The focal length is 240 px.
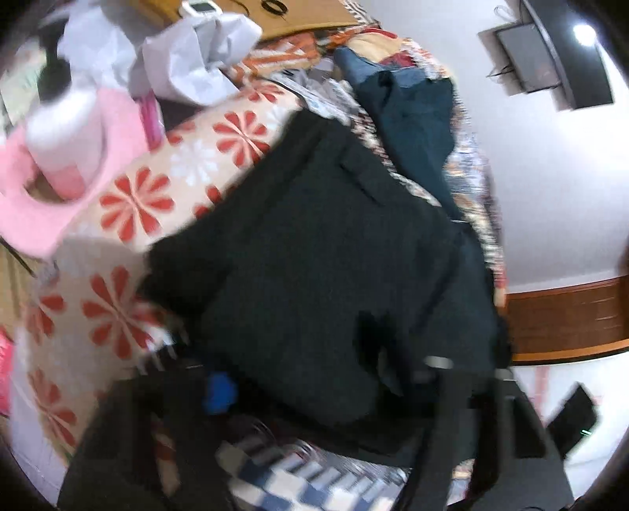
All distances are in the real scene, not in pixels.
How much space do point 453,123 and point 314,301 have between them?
69.7 centimetres

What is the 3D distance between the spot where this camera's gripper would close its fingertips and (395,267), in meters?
0.059

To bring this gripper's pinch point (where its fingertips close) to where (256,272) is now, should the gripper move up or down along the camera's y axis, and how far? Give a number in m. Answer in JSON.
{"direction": "up", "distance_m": 0.027}

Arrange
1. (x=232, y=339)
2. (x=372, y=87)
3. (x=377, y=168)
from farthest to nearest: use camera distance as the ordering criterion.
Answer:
(x=372, y=87) > (x=377, y=168) > (x=232, y=339)

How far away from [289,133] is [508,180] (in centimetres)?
182.6

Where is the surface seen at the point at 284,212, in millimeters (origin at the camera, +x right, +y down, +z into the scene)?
(-15, -20, 117)

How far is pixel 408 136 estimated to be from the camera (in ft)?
0.973

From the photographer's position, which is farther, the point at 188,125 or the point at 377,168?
the point at 377,168

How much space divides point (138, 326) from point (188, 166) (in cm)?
8.5

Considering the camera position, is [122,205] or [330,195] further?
[330,195]

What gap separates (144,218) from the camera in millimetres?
94

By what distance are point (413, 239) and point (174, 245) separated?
0.153 metres

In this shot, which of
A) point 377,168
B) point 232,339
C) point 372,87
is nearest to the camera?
point 232,339

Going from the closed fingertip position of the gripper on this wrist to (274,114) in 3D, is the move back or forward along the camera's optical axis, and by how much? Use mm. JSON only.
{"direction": "forward", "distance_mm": 20}

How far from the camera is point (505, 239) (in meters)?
1.628

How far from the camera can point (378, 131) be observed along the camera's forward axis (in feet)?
0.864

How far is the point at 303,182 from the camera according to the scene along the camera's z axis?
129 mm

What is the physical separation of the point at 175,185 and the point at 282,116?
0.095m

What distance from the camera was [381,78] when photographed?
249 millimetres

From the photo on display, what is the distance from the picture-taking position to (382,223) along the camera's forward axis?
0.504ft

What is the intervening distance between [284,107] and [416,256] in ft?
0.481

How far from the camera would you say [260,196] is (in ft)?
0.376

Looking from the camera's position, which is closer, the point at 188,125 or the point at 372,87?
the point at 188,125

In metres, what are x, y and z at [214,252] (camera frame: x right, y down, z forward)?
(-0.041, 0.000, 0.091)

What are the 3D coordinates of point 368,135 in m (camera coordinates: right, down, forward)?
(0.055, -0.123, 0.227)

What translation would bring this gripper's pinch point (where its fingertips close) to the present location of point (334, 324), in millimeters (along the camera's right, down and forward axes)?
(8, -3, -26)

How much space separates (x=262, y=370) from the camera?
0.266 ft
